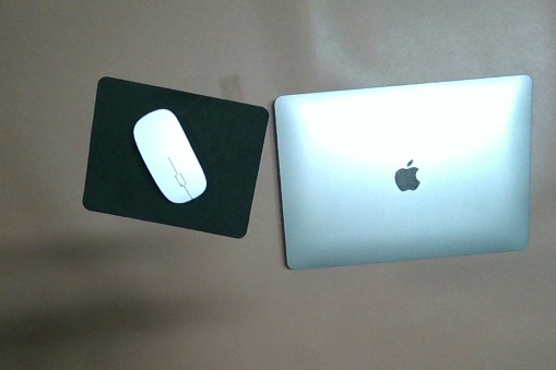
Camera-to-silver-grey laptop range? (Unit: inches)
approximately 20.1 in
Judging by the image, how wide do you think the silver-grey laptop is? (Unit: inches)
approximately 8.2 in
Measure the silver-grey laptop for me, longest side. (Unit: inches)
approximately 11.8 in
